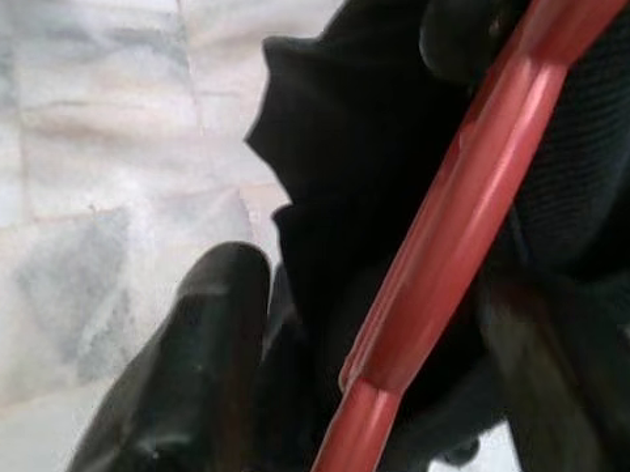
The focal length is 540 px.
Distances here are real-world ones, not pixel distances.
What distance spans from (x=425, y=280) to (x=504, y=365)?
0.023 meters

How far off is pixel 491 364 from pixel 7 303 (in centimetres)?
79.2

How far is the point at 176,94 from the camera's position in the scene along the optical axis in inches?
36.79

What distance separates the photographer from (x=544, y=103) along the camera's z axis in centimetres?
7.2

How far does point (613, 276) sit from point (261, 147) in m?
0.122

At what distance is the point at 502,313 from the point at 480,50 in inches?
1.74

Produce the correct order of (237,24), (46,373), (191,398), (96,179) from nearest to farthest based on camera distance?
(191,398) → (46,373) → (96,179) → (237,24)

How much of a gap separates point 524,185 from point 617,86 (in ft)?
0.070

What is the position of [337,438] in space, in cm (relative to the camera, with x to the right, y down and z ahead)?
(0.4, 3.7, 9.7)

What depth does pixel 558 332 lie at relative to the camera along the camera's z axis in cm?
7.6

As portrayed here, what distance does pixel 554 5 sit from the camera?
0.220ft

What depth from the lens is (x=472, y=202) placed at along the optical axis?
3.08 inches

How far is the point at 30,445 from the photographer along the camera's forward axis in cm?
67.9

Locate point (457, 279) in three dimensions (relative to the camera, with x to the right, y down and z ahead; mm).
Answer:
(22, 7, 80)

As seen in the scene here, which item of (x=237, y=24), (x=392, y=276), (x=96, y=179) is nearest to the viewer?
(x=392, y=276)

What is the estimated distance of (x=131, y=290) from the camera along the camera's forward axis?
30.90 inches

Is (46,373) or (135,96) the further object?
(135,96)

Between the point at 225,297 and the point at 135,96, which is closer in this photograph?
the point at 225,297

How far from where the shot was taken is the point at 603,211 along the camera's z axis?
0.087 metres

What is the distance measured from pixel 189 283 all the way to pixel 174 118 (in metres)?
0.885

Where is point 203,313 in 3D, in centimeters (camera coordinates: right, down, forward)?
(-1.5, 1.1, 7.5)

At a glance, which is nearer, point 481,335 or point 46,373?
point 481,335

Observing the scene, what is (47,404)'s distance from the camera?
0.701 m
